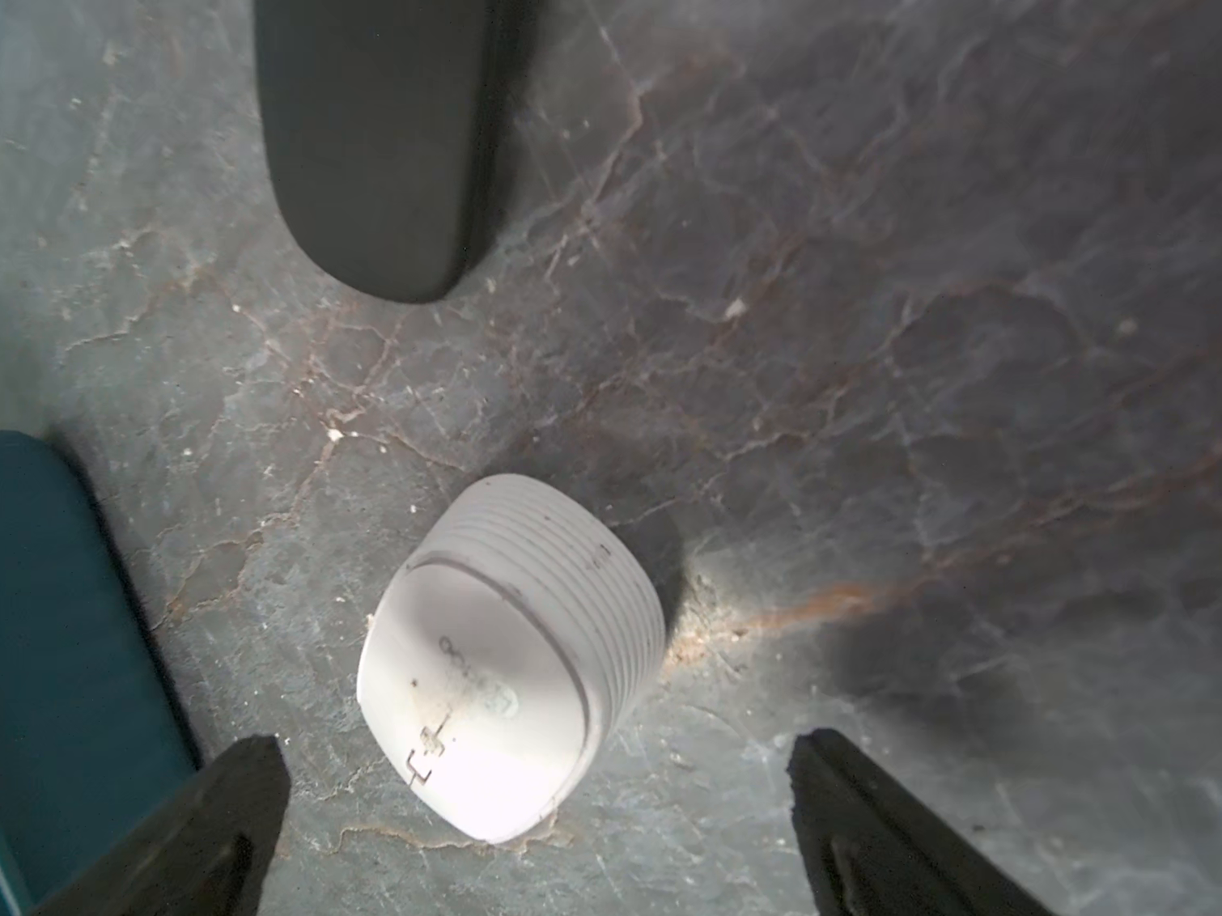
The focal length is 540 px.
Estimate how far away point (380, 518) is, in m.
0.155
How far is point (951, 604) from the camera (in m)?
0.097
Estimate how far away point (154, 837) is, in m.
0.071
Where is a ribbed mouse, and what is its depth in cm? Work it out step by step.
Location: (510, 673)
Edges: (394, 574), (609, 735)
Apparent span = √((609 - 394)² + (735 - 574)²) = 269 px
Physical span ≈ 5.4 cm
Distance = focal length · physical span / apparent span = 540 · 5.4 / 269 = 10.8 cm
